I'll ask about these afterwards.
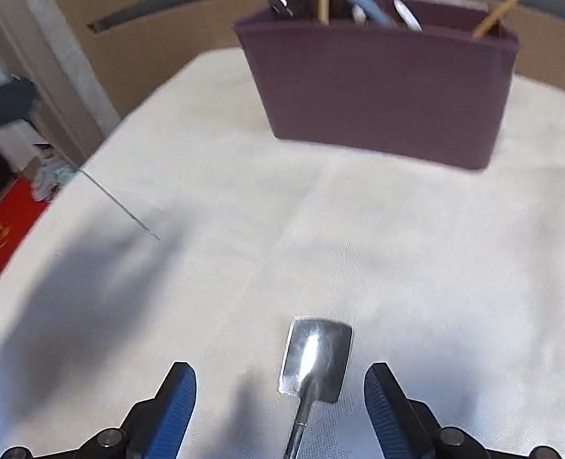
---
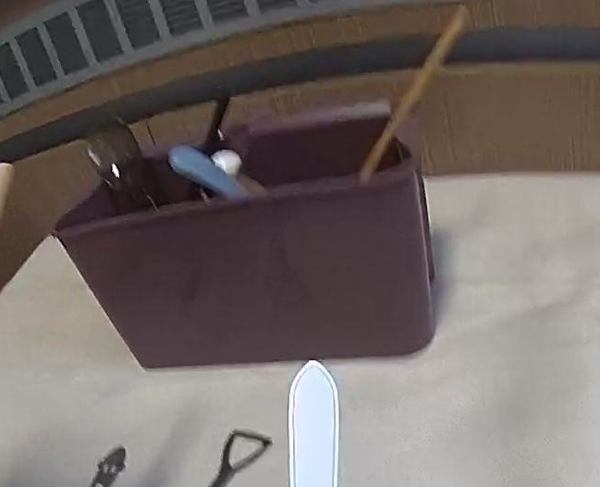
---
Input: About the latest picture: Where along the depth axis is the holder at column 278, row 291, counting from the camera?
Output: 275 mm.
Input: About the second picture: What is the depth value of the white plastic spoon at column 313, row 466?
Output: 112 mm.
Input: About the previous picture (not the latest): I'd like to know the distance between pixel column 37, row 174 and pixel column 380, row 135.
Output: 1813 mm.
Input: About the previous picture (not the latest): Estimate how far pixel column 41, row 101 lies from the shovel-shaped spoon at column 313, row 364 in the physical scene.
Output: 752 mm.
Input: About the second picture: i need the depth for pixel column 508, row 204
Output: 382 mm.
